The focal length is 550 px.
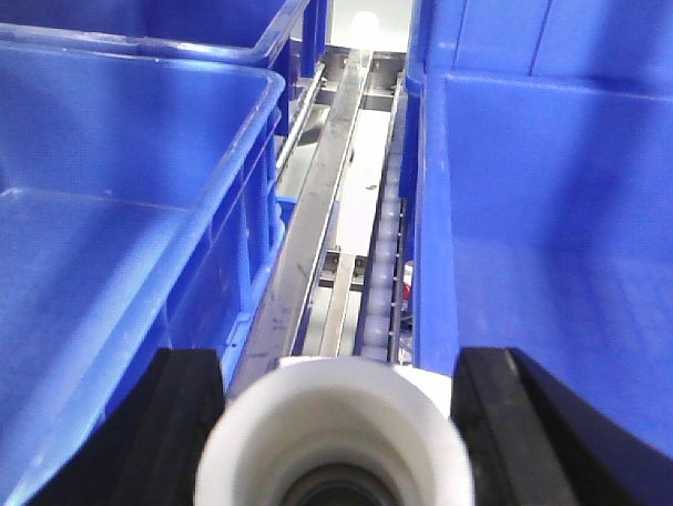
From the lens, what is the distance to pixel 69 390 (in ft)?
1.339

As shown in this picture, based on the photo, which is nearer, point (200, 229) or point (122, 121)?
point (200, 229)

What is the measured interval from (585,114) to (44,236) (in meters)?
0.514

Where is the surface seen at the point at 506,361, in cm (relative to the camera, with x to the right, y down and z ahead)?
(3.2, 2.0, 10.4)

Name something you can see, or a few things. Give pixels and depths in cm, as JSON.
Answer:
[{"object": "white round-mouthed fitting", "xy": [332, 434], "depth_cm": 10.2}]

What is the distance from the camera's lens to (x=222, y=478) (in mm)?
84

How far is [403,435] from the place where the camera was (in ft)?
0.313

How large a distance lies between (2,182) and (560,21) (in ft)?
1.816

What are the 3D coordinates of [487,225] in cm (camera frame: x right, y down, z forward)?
(15.4, -2.8, 55.9)

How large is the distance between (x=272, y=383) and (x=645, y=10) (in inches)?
19.29

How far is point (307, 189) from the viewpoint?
598mm

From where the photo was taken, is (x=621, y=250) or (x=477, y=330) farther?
(x=621, y=250)

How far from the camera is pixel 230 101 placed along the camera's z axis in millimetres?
508

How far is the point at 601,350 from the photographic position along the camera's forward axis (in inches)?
18.52

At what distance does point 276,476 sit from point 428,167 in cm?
29.1

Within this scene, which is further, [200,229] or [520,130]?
[520,130]

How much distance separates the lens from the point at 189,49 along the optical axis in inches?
20.13

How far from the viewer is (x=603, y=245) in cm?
54.9
